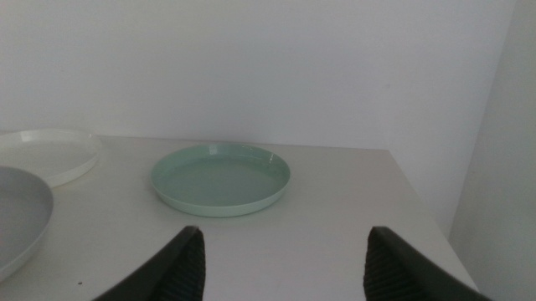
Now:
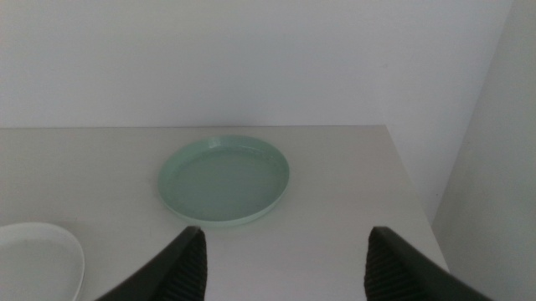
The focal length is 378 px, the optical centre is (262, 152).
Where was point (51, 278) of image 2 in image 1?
[20, 248]
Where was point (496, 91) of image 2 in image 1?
[499, 114]
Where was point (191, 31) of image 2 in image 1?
[202, 39]
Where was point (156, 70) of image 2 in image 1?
[163, 77]
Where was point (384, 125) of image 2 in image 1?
[388, 150]
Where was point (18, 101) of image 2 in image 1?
[22, 102]
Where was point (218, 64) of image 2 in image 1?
[224, 74]
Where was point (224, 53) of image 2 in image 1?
[232, 64]
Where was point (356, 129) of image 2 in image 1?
[359, 151]
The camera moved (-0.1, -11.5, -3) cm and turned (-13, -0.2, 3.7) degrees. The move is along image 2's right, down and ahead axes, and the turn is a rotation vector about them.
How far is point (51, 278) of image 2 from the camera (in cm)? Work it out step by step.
In image 1: (20, 248)
Lens distortion: small
With the camera's turn undone = (20, 248) rotated by (13, 0.2, -3.7) degrees = (34, 175)
Disparity in y = 175 − 278 = -103 px
Pixels from centre = 175 − 152 = 23 px
Depth = (focal length × move down − pixels from centre × move ahead) / disparity = (378 × (-11.5) − 23 × (-3)) / (-103) = (-4347 − (-69)) / (-103) = -4278 / (-103) = 41.5 cm
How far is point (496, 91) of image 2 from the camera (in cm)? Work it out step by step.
In image 1: (499, 114)
Lens distortion: small
With the camera's turn undone = (499, 114) rotated by (13, 0.2, -3.7) degrees = (508, 7)
Disparity in y = 7 − 91 = -84 px
Pixels from centre = 7 − 152 = -145 px
Depth = (focal length × move down − pixels from centre × move ahead) / disparity = (378 × (-11.5) − (-145) × (-3)) / (-84) = (-4347 − 435) / (-84) = -4782 / (-84) = 56.9 cm
